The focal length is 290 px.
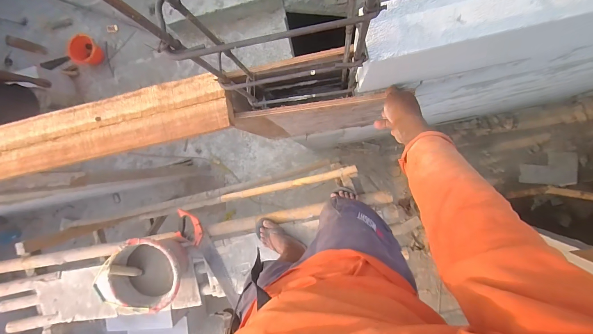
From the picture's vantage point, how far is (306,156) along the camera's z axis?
2.76 m

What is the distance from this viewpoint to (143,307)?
3.661 ft

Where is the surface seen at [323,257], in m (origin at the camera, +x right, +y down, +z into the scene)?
(0.043, 0.144, 0.466)

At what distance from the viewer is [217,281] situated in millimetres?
1280

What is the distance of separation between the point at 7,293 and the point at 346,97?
182.4 cm

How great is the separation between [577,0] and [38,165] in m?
0.95

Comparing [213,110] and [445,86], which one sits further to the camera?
[445,86]

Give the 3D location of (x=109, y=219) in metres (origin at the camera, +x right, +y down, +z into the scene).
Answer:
(-1.152, 0.322, 1.787)

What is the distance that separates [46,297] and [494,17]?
1875mm

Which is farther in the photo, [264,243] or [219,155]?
[219,155]

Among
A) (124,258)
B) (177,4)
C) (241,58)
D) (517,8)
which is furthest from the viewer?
(241,58)

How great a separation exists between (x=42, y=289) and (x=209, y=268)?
0.79 m

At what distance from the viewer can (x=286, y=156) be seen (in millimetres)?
2767

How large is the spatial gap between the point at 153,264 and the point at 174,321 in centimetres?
145.6

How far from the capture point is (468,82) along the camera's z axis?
0.72 m

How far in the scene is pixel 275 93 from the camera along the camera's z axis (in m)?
0.72

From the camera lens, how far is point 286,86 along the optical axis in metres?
0.67

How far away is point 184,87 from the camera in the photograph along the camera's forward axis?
56.7cm

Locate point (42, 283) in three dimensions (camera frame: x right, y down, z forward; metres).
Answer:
(-1.166, 0.534, 1.335)

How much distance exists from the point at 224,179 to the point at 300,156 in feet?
2.51

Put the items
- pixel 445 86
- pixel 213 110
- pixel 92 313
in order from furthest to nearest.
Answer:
pixel 92 313 > pixel 445 86 > pixel 213 110

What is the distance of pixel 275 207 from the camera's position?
2.73 metres

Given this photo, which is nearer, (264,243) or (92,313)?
(264,243)
